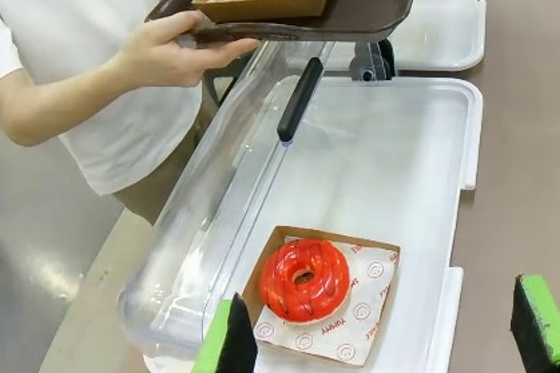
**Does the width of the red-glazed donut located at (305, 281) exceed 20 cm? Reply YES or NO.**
NO.

